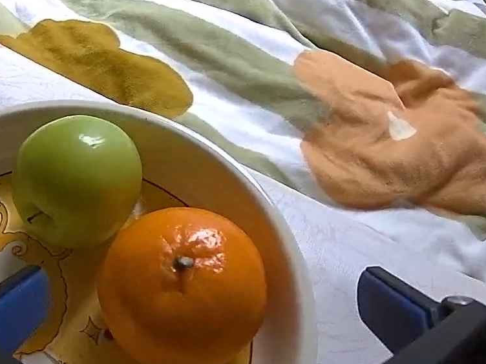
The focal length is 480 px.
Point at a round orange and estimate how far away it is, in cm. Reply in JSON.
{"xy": [183, 288], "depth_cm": 14.9}
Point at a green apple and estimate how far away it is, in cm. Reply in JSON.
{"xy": [79, 166], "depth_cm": 17.7}
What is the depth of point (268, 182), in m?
0.27
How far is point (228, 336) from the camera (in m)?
0.15
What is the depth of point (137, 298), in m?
0.15
